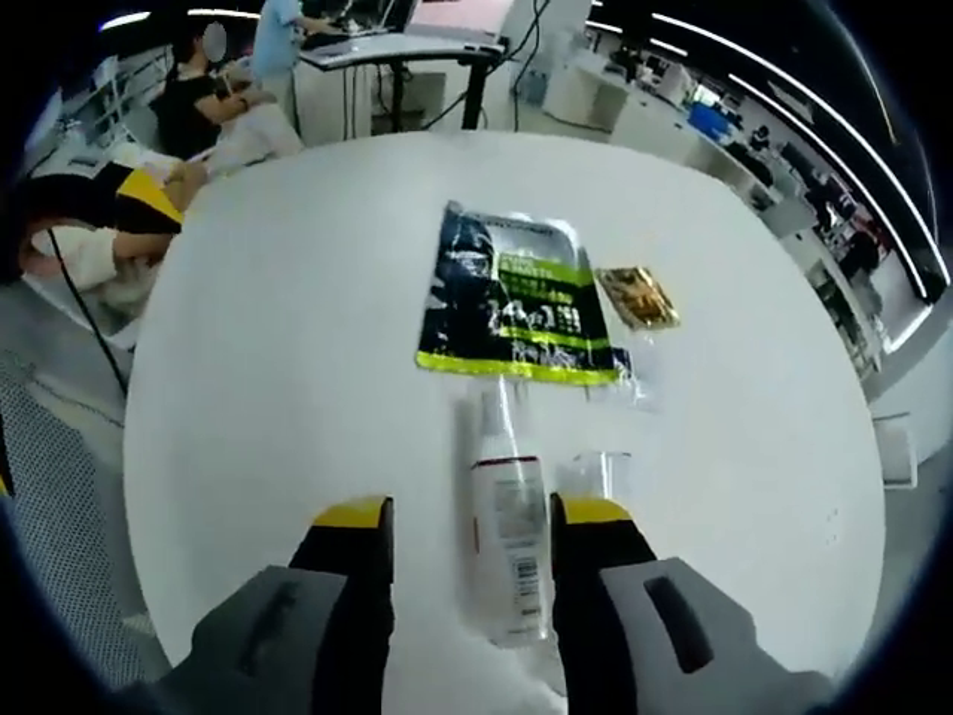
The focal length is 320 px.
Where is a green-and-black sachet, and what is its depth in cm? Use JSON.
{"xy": [511, 291], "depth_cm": 20.4}
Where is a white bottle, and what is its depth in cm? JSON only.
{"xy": [508, 544], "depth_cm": 10.8}
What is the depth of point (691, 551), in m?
0.132
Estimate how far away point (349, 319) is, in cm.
18.2
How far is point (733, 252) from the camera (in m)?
0.335
